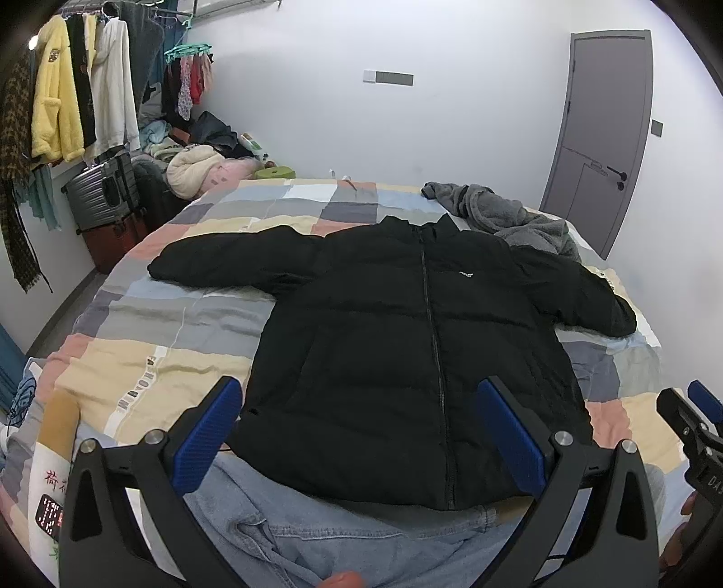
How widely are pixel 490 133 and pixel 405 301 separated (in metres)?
1.808

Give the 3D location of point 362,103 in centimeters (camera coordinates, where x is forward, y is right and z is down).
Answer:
(153.8, 3.0, -131.5)

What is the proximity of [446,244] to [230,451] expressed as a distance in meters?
0.589

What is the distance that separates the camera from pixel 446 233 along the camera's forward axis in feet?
2.131

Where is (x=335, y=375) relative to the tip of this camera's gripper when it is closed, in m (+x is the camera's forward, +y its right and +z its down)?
(0.231, -0.030, 0.068)

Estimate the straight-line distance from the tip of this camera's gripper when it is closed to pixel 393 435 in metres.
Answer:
0.194

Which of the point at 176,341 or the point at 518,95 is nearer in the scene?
the point at 176,341

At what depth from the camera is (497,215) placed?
0.773 meters

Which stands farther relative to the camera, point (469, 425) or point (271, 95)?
point (271, 95)

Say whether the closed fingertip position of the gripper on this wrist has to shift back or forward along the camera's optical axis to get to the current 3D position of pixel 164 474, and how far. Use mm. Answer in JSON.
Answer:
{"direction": "back", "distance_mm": 82}

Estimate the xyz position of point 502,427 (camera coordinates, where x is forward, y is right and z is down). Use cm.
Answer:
(8.3, 5.2, 4.7)

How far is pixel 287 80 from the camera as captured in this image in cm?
142.5

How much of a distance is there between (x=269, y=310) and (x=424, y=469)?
38.4 cm

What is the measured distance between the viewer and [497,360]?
0.383 meters

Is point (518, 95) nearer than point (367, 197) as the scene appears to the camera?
No

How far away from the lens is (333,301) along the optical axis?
48.1cm

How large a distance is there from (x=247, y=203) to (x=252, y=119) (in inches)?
49.29

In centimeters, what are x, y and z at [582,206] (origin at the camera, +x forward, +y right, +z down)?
(132.9, 149.8, -61.3)

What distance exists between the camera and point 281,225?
1.924 feet

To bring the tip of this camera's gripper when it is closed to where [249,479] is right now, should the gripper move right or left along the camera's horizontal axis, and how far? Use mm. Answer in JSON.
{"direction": "left", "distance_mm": 108}

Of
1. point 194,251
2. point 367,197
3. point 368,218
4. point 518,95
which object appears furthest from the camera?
point 518,95

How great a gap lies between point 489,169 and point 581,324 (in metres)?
1.684

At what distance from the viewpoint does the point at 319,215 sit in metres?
0.836

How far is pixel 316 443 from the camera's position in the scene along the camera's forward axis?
0.267 m

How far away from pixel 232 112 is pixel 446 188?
168.1 cm

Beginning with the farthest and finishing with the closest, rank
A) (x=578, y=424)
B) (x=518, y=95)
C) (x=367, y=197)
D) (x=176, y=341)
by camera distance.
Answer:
(x=518, y=95) > (x=367, y=197) > (x=176, y=341) > (x=578, y=424)

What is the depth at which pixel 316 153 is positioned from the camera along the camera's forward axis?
1.792m
